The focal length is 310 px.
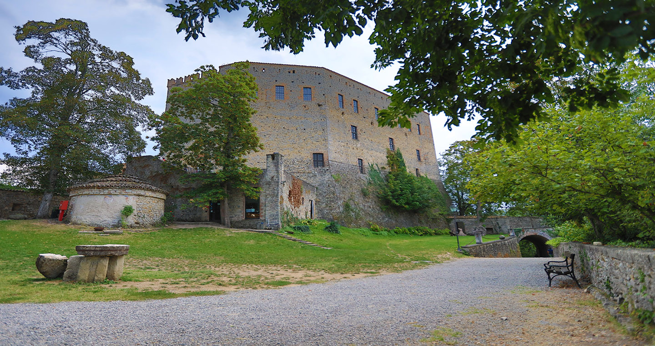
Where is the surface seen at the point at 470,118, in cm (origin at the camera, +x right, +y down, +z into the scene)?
(153, -58, 329)

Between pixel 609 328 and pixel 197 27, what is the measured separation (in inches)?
237

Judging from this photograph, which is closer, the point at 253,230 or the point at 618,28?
the point at 618,28

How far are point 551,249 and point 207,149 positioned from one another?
103ft

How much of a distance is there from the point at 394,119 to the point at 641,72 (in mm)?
3225

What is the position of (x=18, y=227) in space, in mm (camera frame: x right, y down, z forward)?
(-13207, 2346, 13078)

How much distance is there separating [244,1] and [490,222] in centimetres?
3044

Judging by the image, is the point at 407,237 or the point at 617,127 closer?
the point at 617,127

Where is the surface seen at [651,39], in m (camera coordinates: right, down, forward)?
(1.62, -0.67, 1.53)

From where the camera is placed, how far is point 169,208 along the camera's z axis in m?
19.5

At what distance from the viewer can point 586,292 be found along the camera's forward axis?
5.93m

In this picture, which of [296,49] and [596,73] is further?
[296,49]

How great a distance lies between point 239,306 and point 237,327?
116cm

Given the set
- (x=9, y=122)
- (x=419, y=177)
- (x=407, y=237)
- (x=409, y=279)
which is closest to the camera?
(x=409, y=279)

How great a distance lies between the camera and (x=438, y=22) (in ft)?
8.84

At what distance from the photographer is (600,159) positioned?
4.64m

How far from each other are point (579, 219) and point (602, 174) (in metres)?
4.40

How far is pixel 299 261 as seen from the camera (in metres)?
10.5

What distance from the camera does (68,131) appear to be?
52.5 ft

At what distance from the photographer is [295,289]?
635 centimetres

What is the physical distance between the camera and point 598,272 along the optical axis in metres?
5.78

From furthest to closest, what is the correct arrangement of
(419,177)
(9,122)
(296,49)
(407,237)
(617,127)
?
(419,177) > (407,237) > (9,122) > (617,127) > (296,49)

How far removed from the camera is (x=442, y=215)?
29.6 metres
